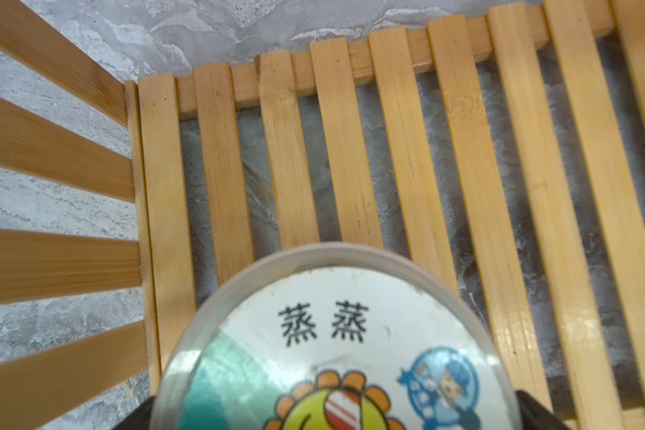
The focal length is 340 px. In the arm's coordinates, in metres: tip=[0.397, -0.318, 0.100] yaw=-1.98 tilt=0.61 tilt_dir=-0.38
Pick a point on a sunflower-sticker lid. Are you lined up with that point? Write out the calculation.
Sunflower-sticker lid: at (336, 396)
Where the gripper would land if lowered straight down: (337, 404)
Error right in the image ~ 0.001 m
Error up in the image ~ 0.011 m
Image right, in the arm's axes = (cos(yaw), sin(yaw)) = (cos(-1.98), sin(-1.98)) = (-0.398, -0.917)
Image up, in the arm's axes = (-sin(yaw), cos(yaw)) = (0.917, -0.398)
Move = error right * image right + error up * image up = 0.001 * (-0.398, -0.917) + 0.011 * (0.917, -0.398) = (0.010, -0.005) m
Target = tip + move = (0.397, -0.318) + (0.010, -0.005) = (0.407, -0.323) m
Length of the move = sqrt(0.010**2 + (-0.005)**2) = 0.011 m
Lined up (within 0.02 m)? 0.011 < 0.02, so yes
